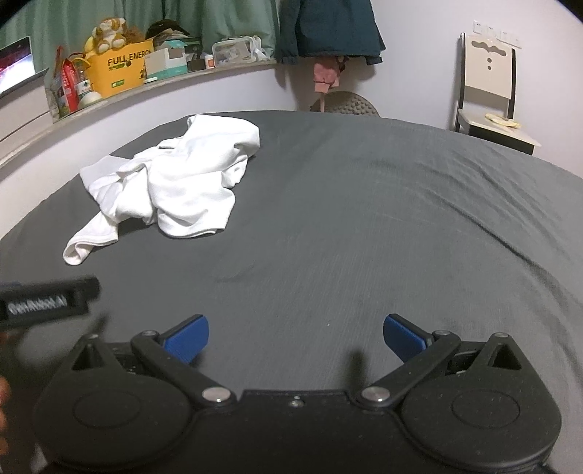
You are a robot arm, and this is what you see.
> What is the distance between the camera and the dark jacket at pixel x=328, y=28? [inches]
36 inches
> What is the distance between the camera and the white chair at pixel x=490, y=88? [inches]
39 inches
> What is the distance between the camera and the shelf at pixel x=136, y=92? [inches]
20 inches
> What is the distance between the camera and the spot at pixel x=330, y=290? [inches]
8 inches
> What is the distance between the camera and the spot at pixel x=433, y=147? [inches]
17 inches
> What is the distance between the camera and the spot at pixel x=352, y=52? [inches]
39 inches
